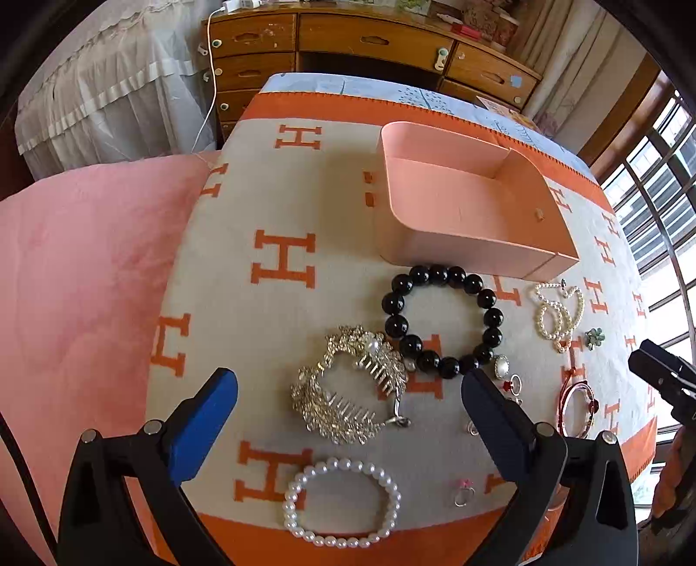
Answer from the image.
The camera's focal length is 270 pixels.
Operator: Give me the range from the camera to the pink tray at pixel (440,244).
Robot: roughly 16.6 cm
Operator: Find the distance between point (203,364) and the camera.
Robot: roughly 15.4 cm
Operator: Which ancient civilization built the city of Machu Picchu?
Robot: The Inca
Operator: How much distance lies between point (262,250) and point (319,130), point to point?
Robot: roughly 16.0 cm
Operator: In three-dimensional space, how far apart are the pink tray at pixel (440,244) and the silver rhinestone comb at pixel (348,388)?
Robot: roughly 10.9 cm
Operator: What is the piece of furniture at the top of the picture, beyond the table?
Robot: A wooden desk with drawers
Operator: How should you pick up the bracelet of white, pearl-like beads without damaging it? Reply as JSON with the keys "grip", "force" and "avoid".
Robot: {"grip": "close the jaws on a few beads along one side of the loop", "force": "gentle", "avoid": "stretching or snapping the string"}
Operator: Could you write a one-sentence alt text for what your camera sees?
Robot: Robot gripper jaws hover over a table with a patterned cloth, where assorted jewelry lies in front of an open box.
